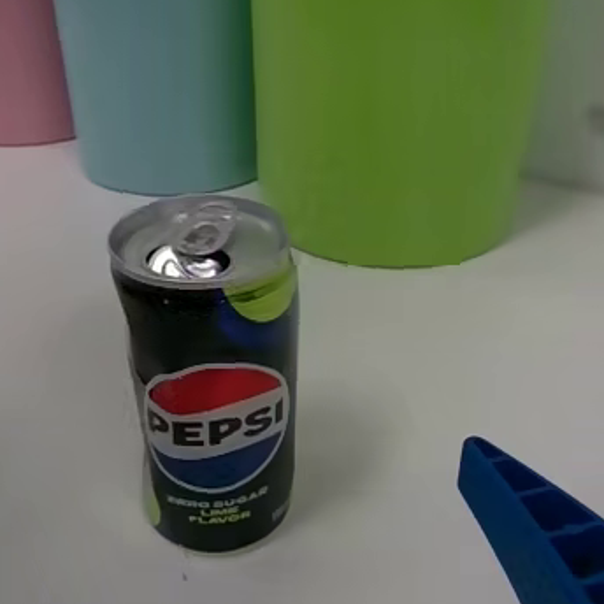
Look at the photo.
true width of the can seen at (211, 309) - 47 mm.
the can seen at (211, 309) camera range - 175 mm.
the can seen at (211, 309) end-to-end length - 112 mm.
